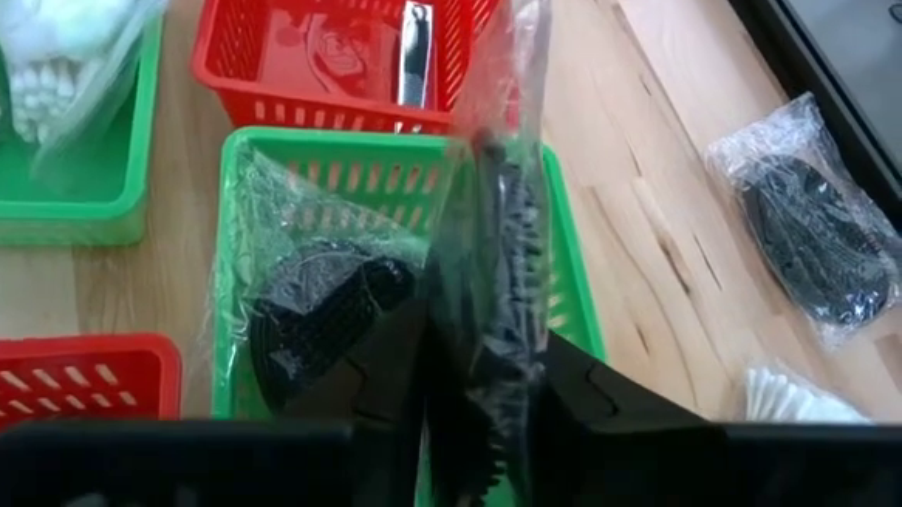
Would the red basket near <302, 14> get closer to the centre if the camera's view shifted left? yes
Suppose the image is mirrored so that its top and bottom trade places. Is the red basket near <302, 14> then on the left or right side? left
